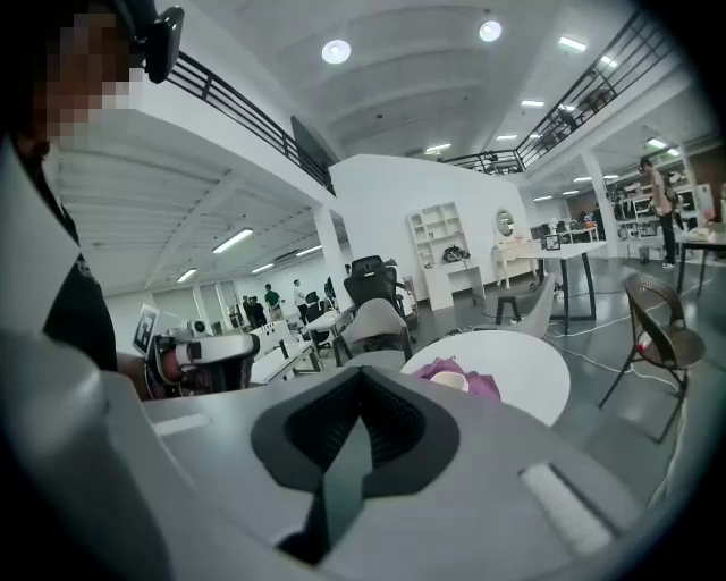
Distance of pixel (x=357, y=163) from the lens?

In this image, the depth of pixel (x=357, y=163) is roughly 136.9 inches.

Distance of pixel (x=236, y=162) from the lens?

In this image, the depth of pixel (x=236, y=162) is roughly 48.5 inches.

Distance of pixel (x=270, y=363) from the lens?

In this image, the depth of pixel (x=270, y=363) is roughly 52.7 inches.

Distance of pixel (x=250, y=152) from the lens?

In this image, the depth of pixel (x=250, y=152) is roughly 51.2 inches.

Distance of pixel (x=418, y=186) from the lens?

In this image, the depth of pixel (x=418, y=186) is roughly 126.8 inches.

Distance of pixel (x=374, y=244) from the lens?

In this image, the depth of pixel (x=374, y=244) is roughly 140.7 inches.

